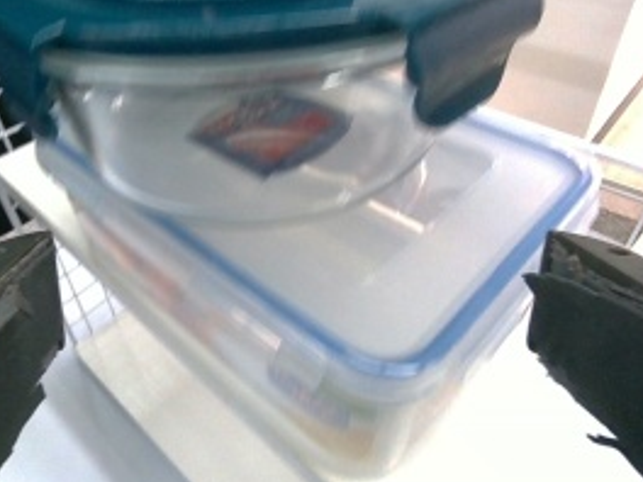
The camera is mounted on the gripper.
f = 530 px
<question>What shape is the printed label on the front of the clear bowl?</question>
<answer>a diamond</answer>
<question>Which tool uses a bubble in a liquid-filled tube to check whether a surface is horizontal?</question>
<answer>a spirit level</answer>
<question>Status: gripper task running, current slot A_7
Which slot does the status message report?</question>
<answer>A_7</answer>
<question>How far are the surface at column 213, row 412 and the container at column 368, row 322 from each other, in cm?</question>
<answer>29.1 centimeters.</answer>
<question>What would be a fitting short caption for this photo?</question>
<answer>Clear food containers stacked up</answer>
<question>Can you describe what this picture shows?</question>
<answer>A clear round bowl with a dark teal lid sits above a clear rectangular plastic container with a blue-rimmed lid, with dark gripper fingers at both sides.</answer>
